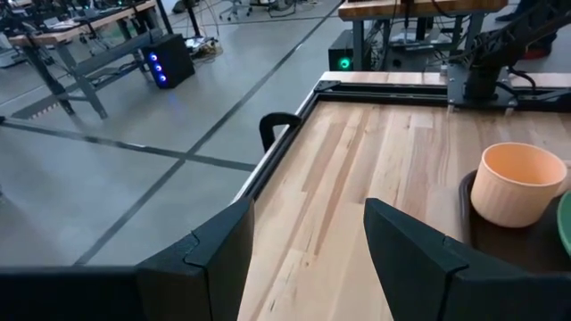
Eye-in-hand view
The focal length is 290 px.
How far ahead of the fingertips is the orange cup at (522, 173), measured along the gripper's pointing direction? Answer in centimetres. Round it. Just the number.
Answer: 27
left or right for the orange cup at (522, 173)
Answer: right
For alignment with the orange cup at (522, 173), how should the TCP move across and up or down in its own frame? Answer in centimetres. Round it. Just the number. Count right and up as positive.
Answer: [31, -9]
